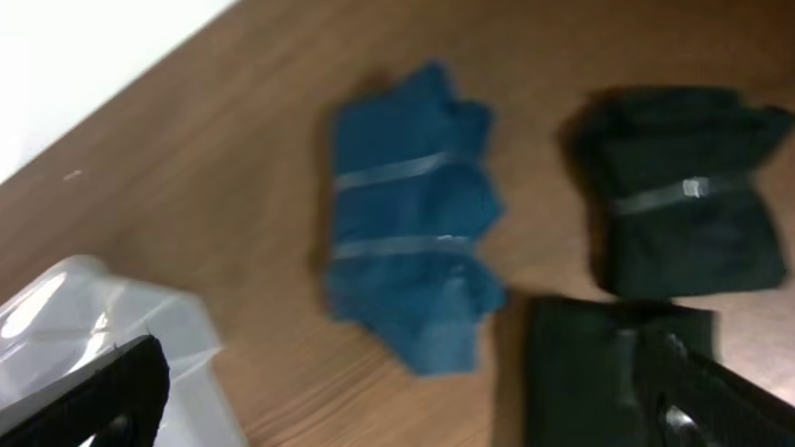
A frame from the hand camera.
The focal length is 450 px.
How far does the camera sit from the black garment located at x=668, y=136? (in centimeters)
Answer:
35.2
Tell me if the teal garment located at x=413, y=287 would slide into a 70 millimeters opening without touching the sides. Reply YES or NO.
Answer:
NO
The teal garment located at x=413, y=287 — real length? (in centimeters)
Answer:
22.8
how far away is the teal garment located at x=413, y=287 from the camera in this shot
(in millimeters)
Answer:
339
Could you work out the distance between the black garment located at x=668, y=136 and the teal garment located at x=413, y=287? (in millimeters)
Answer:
234
